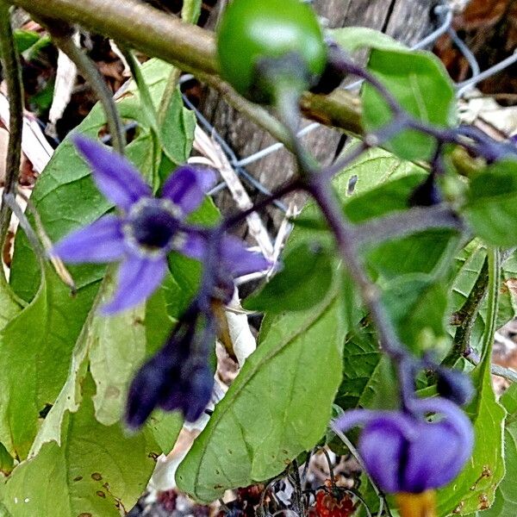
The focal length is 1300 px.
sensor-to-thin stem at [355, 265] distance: 8.8cm
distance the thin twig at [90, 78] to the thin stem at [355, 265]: 5.5cm
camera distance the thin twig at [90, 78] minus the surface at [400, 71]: 2.6cm
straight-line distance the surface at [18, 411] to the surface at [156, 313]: 3.0cm
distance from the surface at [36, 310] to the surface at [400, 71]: 5.9cm
